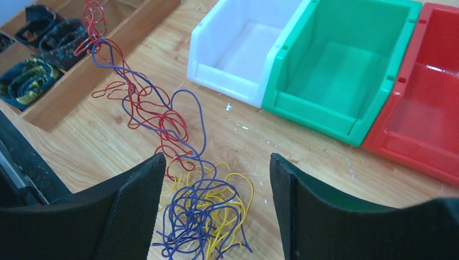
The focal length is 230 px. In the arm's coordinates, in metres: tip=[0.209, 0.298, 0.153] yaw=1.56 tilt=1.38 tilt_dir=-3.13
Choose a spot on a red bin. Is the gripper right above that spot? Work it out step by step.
Red bin: pixel (418, 103)
Spot straight below the gripper: (241, 204)
Offset right in the picture ≈ 0.232 m
Offset up in the picture ≈ 0.117 m
Picture right, in the arm's axes = (cos(yaw), sin(yaw)) = (cos(1.56), sin(1.56)) = (0.011, 1.000)
Picture up, in the arm's axes = (-sin(yaw), cos(yaw)) = (-1.000, 0.011)
Move = offset right × picture right + offset up × picture up = 0.232 × (0.011, 1.000) + 0.117 × (-1.000, 0.011) = (-0.114, 0.233) m
New position = tip + move = (0.209, 0.298) + (-0.114, 0.233) = (0.095, 0.531) m
Distance to move = √((-0.114)² + 0.233²) = 0.259 m
Lined up (within 0.02 m)? 0.259 ≥ 0.02, so no
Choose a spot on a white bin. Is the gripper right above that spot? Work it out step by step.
White bin: pixel (240, 34)
Spot straight below the gripper: (241, 204)
Offset right in the picture ≈ 0.008 m
Offset up in the picture ≈ 0.280 m
Picture right, in the arm's axes = (cos(yaw), sin(yaw)) = (cos(1.56), sin(1.56)) = (0.011, 1.000)
Picture up, in the arm's axes = (-sin(yaw), cos(yaw)) = (-1.000, 0.011)
Move = offset right × picture right + offset up × picture up = 0.008 × (0.011, 1.000) + 0.280 × (-1.000, 0.011) = (-0.280, 0.011) m
New position = tip + move = (0.209, 0.298) + (-0.280, 0.011) = (-0.071, 0.309) m
Distance to move = √((-0.280)² + 0.011²) = 0.280 m
Lined up (within 0.02 m)? 0.280 ≥ 0.02, so no
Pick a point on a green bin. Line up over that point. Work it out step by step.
Green bin: pixel (340, 56)
Spot straight below the gripper: (241, 204)
Offset right in the picture ≈ 0.157 m
Offset up in the picture ≈ 0.208 m
Picture right, in the arm's axes = (cos(yaw), sin(yaw)) = (cos(1.56), sin(1.56)) = (0.011, 1.000)
Picture up, in the arm's axes = (-sin(yaw), cos(yaw)) = (-1.000, 0.011)
Move = offset right × picture right + offset up × picture up = 0.157 × (0.011, 1.000) + 0.208 × (-1.000, 0.011) = (-0.206, 0.159) m
New position = tip + move = (0.209, 0.298) + (-0.206, 0.159) = (0.003, 0.457) m
Distance to move = √((-0.206)² + 0.159²) = 0.260 m
Lined up already (within 0.02 m)? 0.260 ≥ 0.02, so no
